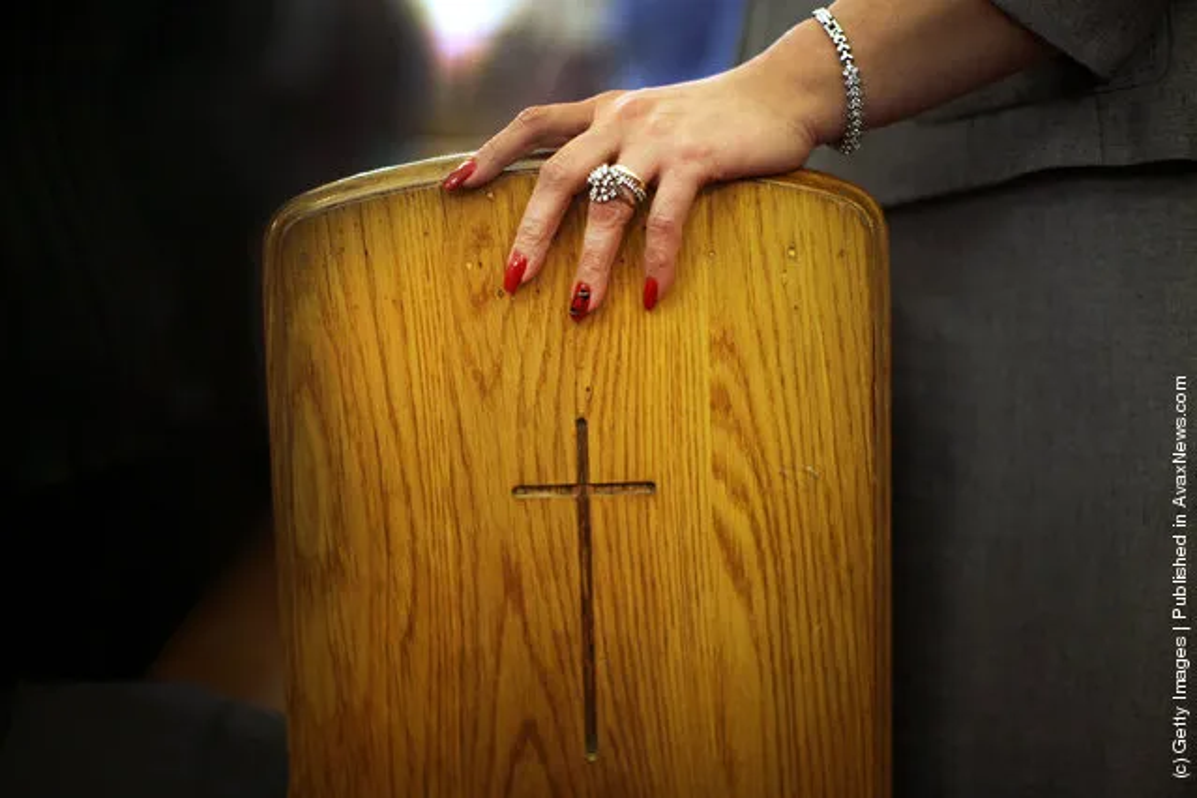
<question>the depth at the silver bracelet at [847, 83] in cm?</question>
<answer>56.0</answer>
<question>What's the depth to the surface at [641, 534] in cm?</question>
<answer>52.7</answer>
<question>From the camera, how far is the surface at [701, 536] in cm?</question>
<answer>52.7</answer>
<question>Depth to the surface at [401, 643], please. [cm]</question>
<answer>52.6</answer>
